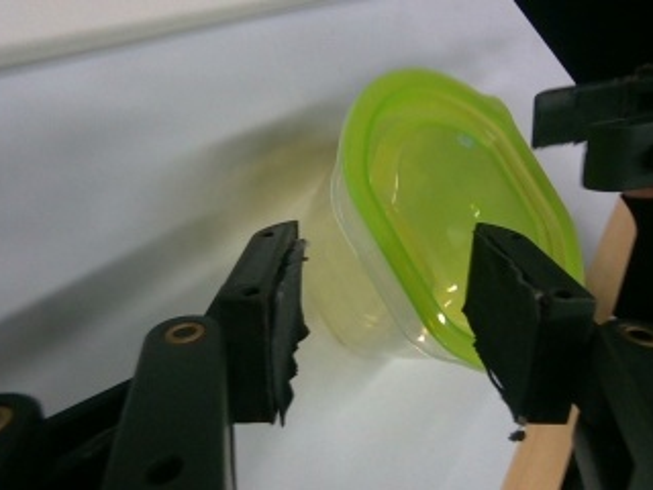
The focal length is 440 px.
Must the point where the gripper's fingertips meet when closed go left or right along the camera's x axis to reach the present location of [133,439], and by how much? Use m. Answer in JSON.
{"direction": "left", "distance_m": 0.036}

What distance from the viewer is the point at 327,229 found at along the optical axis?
0.602ft

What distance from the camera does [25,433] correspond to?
0.054 meters

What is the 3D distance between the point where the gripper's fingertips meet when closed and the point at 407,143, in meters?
0.050

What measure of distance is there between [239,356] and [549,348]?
5.2 cm

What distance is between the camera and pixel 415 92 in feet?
0.473

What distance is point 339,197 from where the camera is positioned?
0.378ft

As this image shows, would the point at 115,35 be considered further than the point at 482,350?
Yes

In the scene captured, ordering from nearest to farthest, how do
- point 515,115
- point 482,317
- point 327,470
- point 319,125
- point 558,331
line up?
point 558,331, point 482,317, point 327,470, point 319,125, point 515,115

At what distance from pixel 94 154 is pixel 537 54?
0.389 metres

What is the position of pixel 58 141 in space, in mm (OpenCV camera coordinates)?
(-82, -32, 138)

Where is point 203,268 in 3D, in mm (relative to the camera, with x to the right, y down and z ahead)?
(-41, 8, 149)

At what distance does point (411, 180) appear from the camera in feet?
0.457

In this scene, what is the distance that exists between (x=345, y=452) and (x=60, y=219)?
0.116 meters

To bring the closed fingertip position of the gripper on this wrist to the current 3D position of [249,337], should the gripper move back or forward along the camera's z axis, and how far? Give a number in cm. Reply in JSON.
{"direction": "back", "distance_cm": 3.8}

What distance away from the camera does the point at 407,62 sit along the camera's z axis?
26.5 centimetres

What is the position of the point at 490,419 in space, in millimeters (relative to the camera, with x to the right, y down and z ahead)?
(73, 78, 193)

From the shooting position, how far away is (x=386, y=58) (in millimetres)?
254

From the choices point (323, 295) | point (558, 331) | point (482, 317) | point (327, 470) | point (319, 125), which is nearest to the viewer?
point (558, 331)

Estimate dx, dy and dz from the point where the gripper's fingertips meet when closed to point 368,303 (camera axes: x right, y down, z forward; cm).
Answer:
(0.3, 1.6, 6.7)

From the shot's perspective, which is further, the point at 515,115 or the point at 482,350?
the point at 515,115

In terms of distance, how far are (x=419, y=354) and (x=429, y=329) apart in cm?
8.7

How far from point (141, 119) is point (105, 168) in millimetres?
24

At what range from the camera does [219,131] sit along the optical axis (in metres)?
0.172

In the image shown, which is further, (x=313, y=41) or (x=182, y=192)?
(x=313, y=41)

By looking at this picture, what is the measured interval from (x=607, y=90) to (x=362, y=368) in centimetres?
15.4

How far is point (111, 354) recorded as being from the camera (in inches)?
4.92
